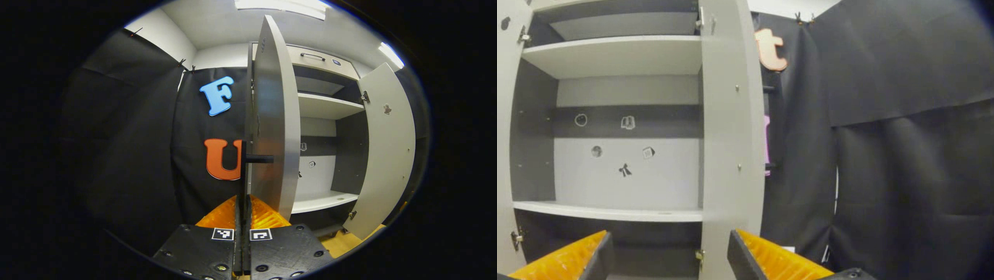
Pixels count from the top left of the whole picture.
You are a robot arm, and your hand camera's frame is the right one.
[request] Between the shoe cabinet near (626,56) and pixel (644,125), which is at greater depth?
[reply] Pixel (644,125)
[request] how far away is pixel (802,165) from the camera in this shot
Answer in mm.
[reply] 1127 millimeters
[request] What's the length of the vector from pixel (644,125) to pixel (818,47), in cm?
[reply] 110.2 centimeters
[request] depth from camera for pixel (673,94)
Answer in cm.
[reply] 71.3 centimeters
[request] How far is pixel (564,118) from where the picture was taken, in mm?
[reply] 592 millimeters
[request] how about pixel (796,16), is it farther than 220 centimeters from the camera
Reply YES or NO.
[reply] NO
